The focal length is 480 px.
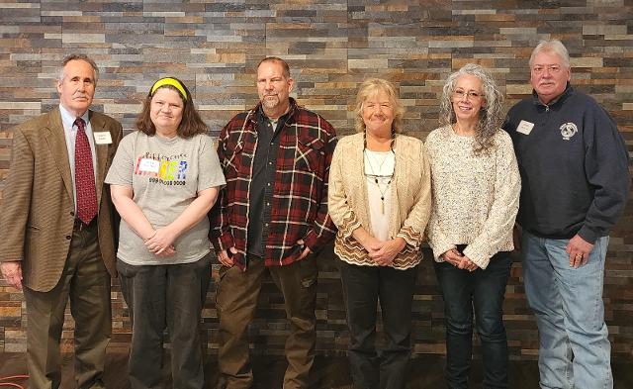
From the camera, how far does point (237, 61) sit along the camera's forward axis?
9.46ft

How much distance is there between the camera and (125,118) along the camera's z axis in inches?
116

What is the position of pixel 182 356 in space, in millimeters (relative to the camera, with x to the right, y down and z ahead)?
(-634, 768, 2271)

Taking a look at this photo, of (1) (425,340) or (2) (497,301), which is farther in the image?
(1) (425,340)

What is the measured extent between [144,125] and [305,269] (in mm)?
1029

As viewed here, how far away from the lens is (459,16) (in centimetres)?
284

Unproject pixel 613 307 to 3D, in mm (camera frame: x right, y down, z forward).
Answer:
(1820, 690, 2939)

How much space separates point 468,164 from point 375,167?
1.36 feet

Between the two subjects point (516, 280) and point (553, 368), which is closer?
point (553, 368)

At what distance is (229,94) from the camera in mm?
2910

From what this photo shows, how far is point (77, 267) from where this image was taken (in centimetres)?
233

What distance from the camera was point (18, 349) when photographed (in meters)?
3.04

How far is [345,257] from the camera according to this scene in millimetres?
2219

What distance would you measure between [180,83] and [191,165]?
1.31 feet

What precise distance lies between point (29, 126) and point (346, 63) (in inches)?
67.4

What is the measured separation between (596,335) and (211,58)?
2497mm

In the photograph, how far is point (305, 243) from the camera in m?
2.34

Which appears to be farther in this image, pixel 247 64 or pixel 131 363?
pixel 247 64

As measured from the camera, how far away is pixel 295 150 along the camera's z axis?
2334 mm

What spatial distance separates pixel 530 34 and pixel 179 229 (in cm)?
227

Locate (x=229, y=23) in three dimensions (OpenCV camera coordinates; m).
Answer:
(-0.52, -1.02, 2.87)
